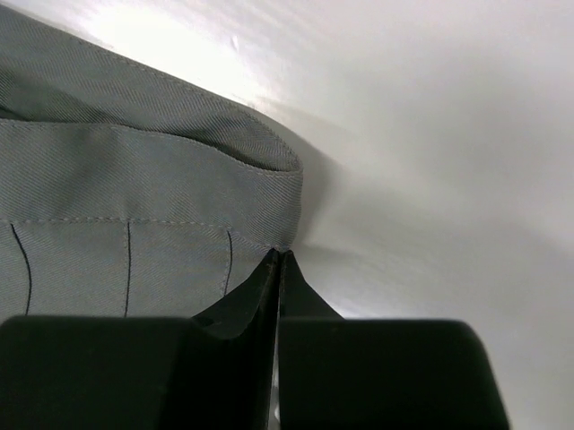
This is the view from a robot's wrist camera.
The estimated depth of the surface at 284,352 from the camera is 3 centimetres.
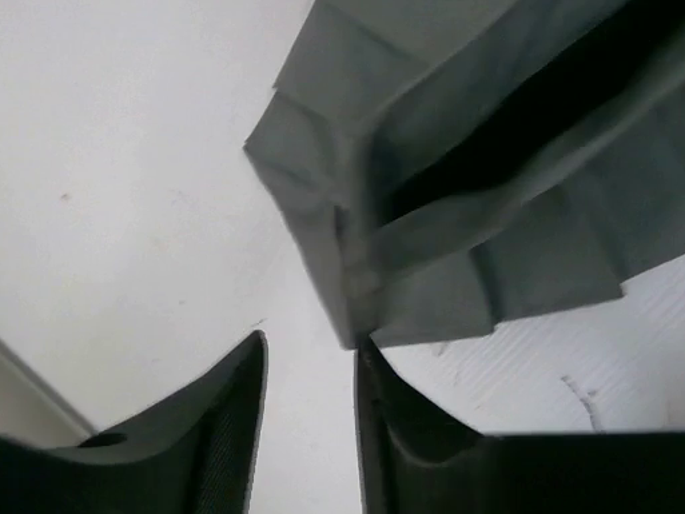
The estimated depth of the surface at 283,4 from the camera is 28 centimetres.
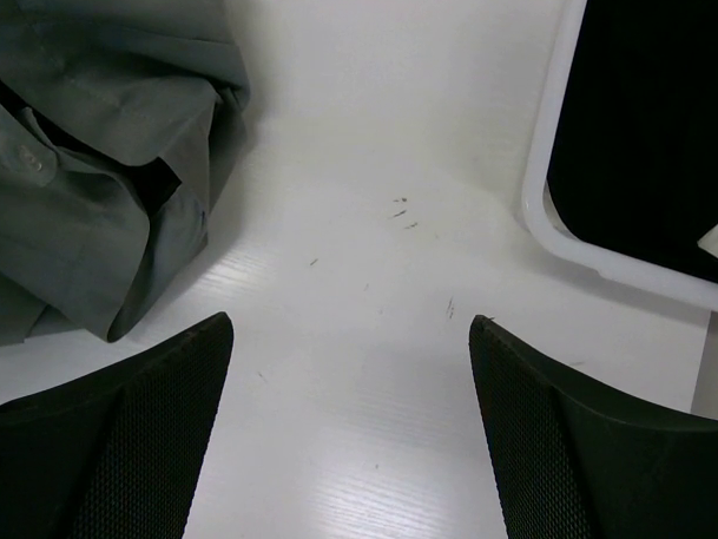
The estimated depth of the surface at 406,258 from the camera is 38 centimetres.
